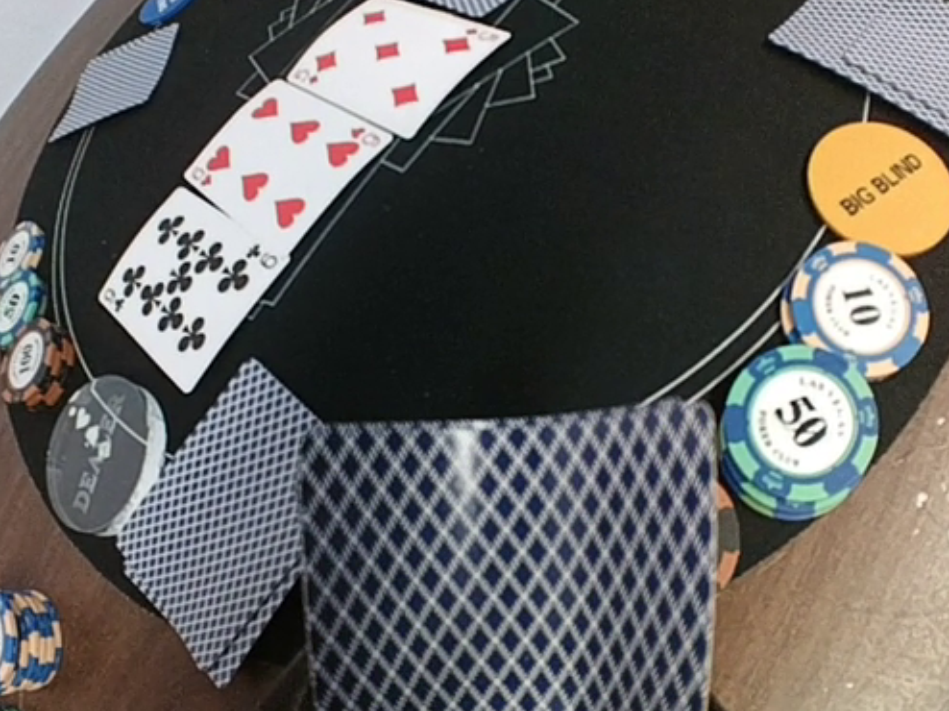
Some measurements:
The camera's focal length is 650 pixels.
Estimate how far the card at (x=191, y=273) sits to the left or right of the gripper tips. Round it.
Left by 12 cm.
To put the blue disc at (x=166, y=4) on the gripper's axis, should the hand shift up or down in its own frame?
Up.
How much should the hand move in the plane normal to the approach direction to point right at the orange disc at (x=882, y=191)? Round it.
Right by 12 cm / up by 6 cm.
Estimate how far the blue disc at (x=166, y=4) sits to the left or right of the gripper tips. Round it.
Left by 21 cm.
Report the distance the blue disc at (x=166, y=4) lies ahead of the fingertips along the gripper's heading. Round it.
33 cm.
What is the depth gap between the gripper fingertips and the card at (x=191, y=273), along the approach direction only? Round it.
16 cm.
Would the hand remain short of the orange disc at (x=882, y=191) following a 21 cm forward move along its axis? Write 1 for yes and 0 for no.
0
